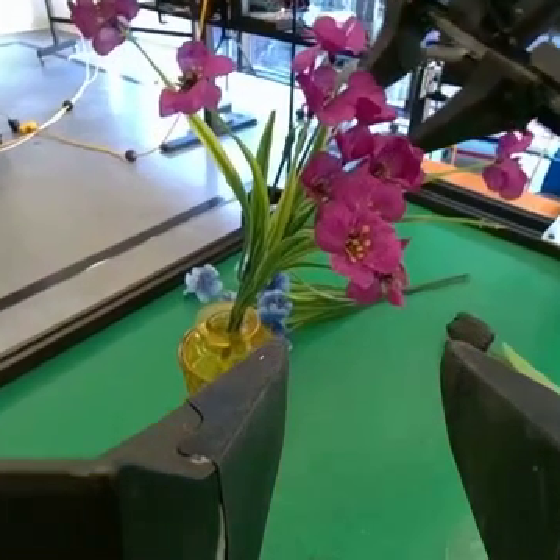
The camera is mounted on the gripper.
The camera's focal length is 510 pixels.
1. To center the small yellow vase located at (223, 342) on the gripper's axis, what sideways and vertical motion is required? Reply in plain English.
Shift 0.072 m left and 0.101 m down.
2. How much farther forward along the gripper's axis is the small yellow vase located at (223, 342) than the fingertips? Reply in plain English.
About 0.218 m, forward only.
